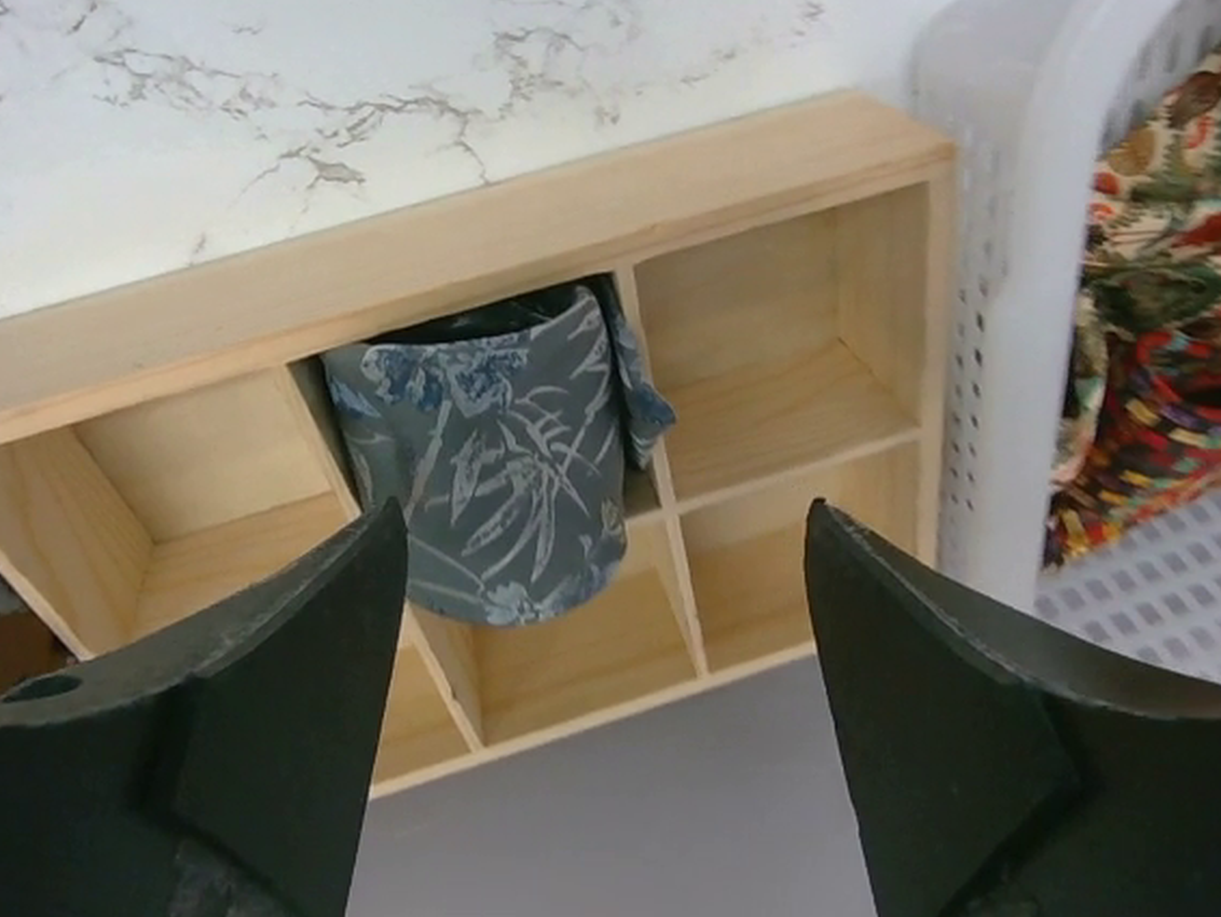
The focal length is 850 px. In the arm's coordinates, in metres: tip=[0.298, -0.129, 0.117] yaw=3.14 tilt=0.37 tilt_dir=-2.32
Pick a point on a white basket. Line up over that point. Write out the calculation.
White basket: at (1043, 63)
Going straight down, the gripper lands at: (558, 421)
Gap right in the image ≈ 0.073 m
Gap up in the image ≈ 0.074 m
Image right, in the arm's axes = (cos(yaw), sin(yaw)) = (cos(3.14), sin(3.14)) = (-1.000, 0.002)
Image up, in the arm's axes = (-sin(yaw), cos(yaw)) = (-0.002, -1.000)
Move = gap right × image right + gap up × image up = 0.073 × (-1.000, 0.002) + 0.074 × (-0.002, -1.000) = (-0.073, -0.074) m
Target = tip + move = (0.298, -0.129) + (-0.073, -0.074) = (0.225, -0.203) m
Length of the move = √((-0.073)² + (-0.074)²) = 0.104 m
Lined up already (within 0.02 m)? 0.104 ≥ 0.02, so no
